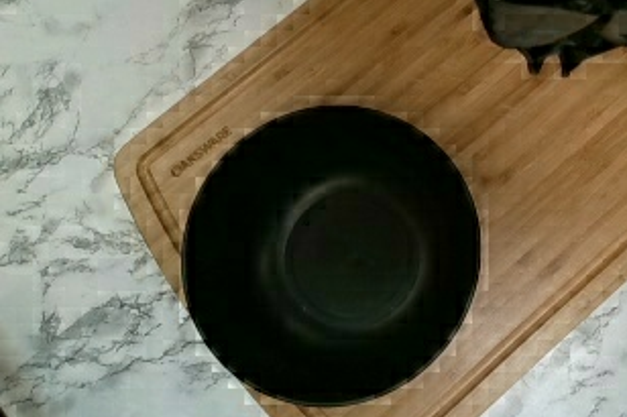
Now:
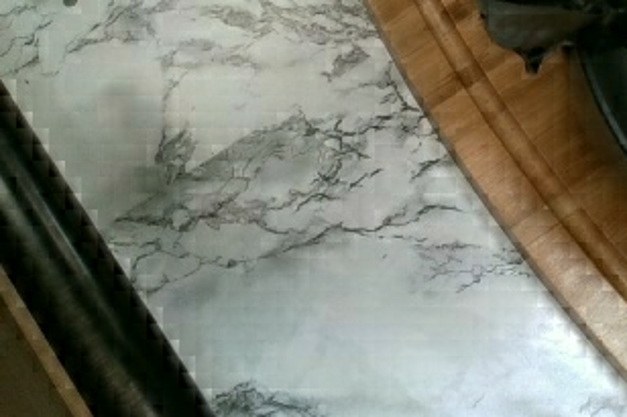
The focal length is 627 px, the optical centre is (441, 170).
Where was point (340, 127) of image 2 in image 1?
[138, 301]
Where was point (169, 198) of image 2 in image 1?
[48, 351]
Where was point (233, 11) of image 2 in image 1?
[78, 239]
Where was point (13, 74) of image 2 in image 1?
out of view
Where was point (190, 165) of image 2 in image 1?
[58, 332]
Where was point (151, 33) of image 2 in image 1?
[34, 257]
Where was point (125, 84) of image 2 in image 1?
[22, 288]
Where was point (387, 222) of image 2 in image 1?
[165, 353]
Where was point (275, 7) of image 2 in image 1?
[101, 234]
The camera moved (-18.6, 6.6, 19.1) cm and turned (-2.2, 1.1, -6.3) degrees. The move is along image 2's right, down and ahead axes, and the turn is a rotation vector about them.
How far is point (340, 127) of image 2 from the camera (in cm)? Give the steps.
Match in image 1: (138, 301)
Lens distortion: small
Corrected for the turn = (138, 301) rotated by (2.2, -1.1, 6.3) degrees = (114, 243)
Shift in x = 114 - 340 = -226 px
Pixels from centre = 114 - 441 = -327 px
Depth = (focal length * move right - pixels from centre * move ahead) / shift = (627 * (-18.6) - (-327) * 19.1) / (-226) = (-11662.2 - (-6245.7)) / (-226) = -5416.5 / (-226) = 24.0 cm
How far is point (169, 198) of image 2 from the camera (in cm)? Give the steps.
Match in image 1: (48, 351)
Lens distortion: small
Corrected for the turn = (48, 351) rotated by (2.2, -1.1, 6.3) degrees = (18, 283)
Shift in x = 18 - 169 = -151 px
Pixels from centre = 18 - 441 = -423 px
Depth = (focal length * move right - pixels from centre * move ahead) / shift = (627 * (-18.6) - (-423) * 19.1) / (-151) = (-11662.2 - (-8079.3)) / (-151) = -3582.9 / (-151) = 23.7 cm
